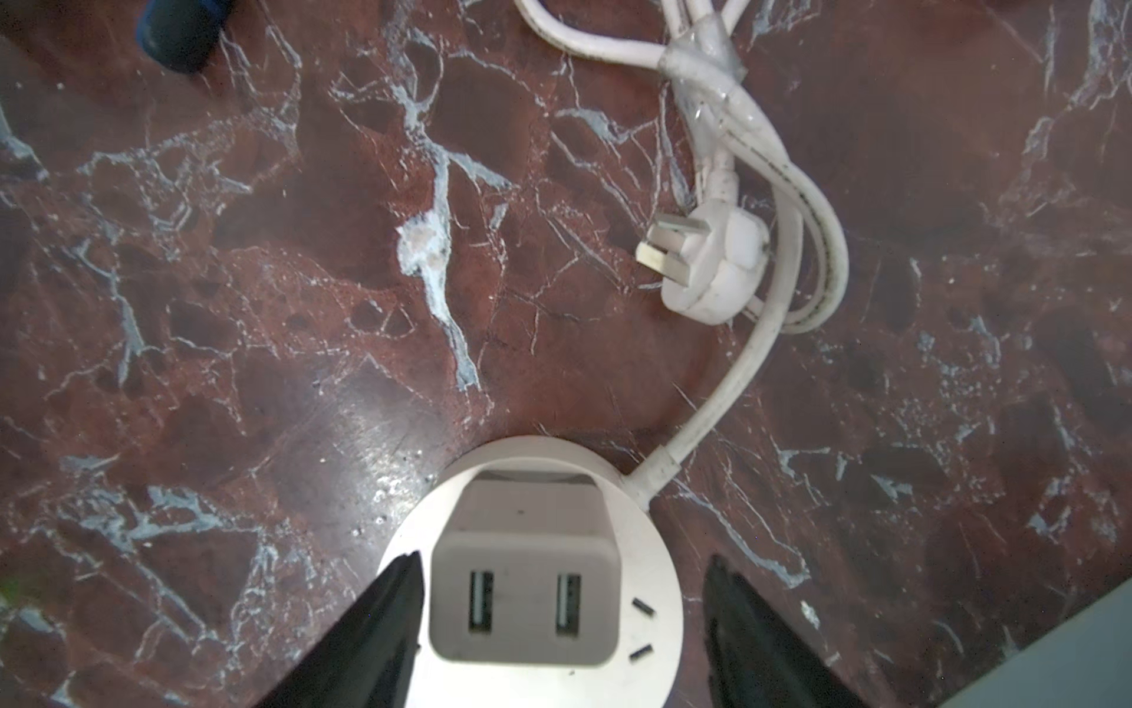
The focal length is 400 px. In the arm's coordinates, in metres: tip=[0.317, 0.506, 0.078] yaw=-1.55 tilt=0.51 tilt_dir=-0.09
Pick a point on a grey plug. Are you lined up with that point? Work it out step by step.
Grey plug: pixel (527, 588)
Spot straight below the gripper: (558, 576)
Offset right in the picture ≈ -0.008 m
Offset up in the picture ≈ 0.004 m
Picture right, in the arm's axes = (cos(yaw), sin(yaw)) = (cos(-1.55), sin(-1.55)) = (0.021, -1.000)
Picture up, in the arm's axes = (-sin(yaw), cos(yaw)) = (1.000, 0.021)
Move = offset right × picture right + offset up × picture up = -0.008 × (0.021, -1.000) + 0.004 × (1.000, 0.021) = (0.004, 0.008) m
Goal = tip + move = (0.317, 0.506) + (0.004, 0.008) = (0.321, 0.514) m
Length of the move = √(0.004² + 0.008²) = 0.009 m
Lined up (within 0.02 m)? 0.009 < 0.02, so yes
